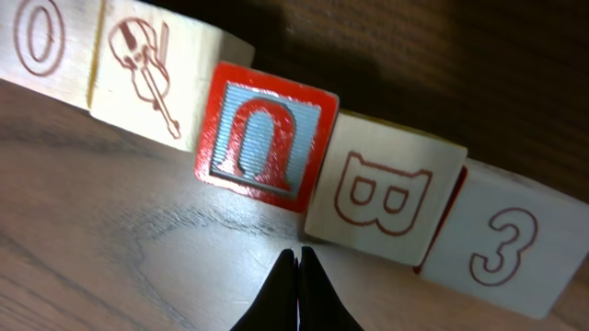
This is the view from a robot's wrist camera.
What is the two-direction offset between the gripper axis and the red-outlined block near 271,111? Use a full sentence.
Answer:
The end effector points straight at the red-outlined block near 271,111 after shifting 0.4 cm left and 5.4 cm up.
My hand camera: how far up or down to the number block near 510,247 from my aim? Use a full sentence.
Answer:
To bring the jaws onto the number block near 510,247 vertically in the wrist view, the gripper should travel 2.6 cm up.
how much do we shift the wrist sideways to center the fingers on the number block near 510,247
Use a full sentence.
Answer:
The lateral shift required before the jaws line up with the number block near 510,247 is 5.0 cm right.
